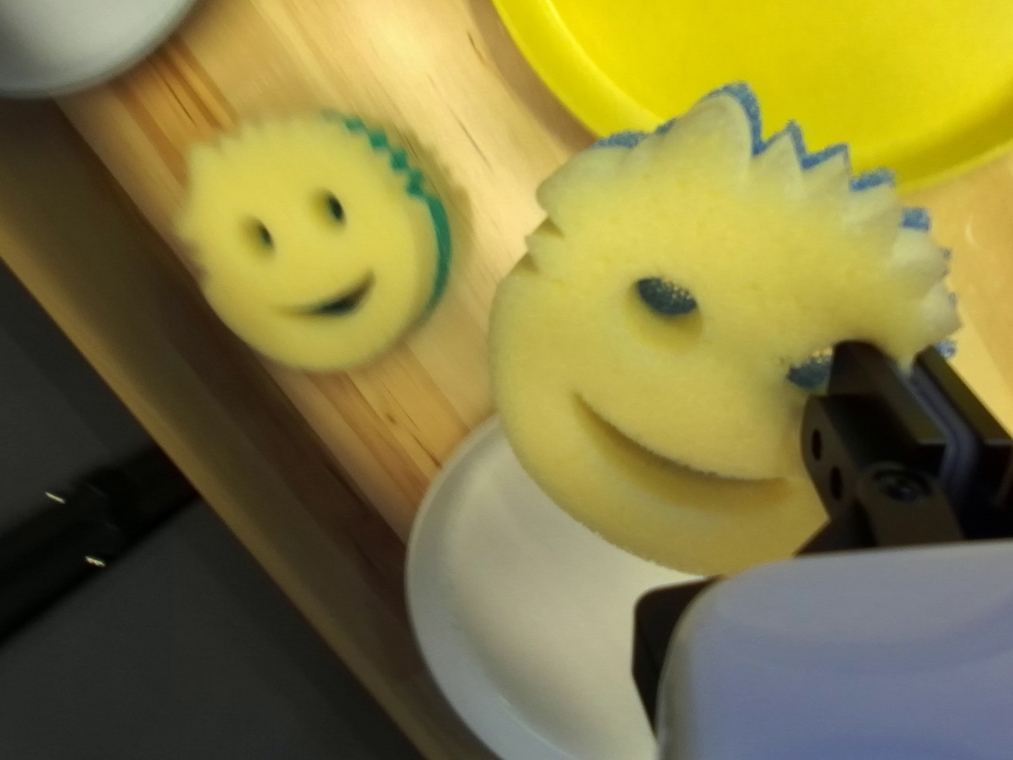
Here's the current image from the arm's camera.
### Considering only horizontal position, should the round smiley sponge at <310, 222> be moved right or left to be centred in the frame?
right

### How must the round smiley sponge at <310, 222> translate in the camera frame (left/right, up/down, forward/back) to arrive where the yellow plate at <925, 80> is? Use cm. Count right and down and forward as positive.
(23.0, -4.6, -2.3)

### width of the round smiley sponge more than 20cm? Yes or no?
No.

